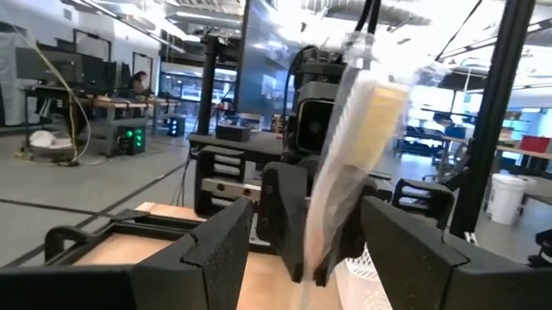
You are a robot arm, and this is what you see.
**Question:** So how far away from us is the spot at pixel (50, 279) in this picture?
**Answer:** 4 centimetres

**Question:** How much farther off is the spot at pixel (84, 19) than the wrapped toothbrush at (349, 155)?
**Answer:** 458 centimetres

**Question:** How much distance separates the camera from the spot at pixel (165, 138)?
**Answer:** 546 centimetres

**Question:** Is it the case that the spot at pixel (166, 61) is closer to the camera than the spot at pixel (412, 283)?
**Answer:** No

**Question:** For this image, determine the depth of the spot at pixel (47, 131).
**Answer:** 377 centimetres

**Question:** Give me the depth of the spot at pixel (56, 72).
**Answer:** 370 centimetres

